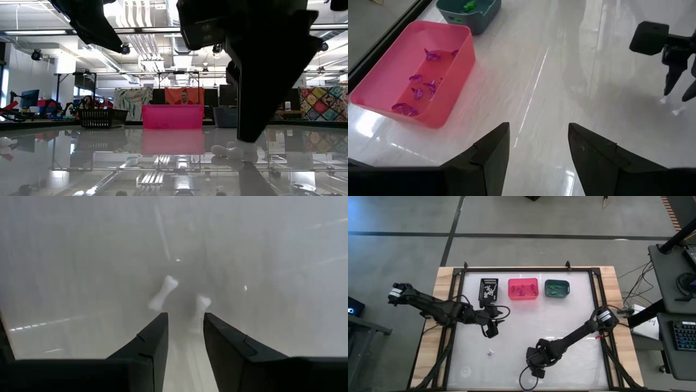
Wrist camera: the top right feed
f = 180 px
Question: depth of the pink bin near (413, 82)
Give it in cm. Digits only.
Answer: 33.6

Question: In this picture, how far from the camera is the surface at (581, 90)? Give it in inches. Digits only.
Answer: 12.4

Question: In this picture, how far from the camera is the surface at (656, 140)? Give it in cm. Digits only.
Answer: 26.6

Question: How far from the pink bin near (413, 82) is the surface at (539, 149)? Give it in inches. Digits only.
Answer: 10.6

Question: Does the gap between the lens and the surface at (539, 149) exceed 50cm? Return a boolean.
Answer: false

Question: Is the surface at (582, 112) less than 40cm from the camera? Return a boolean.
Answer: true

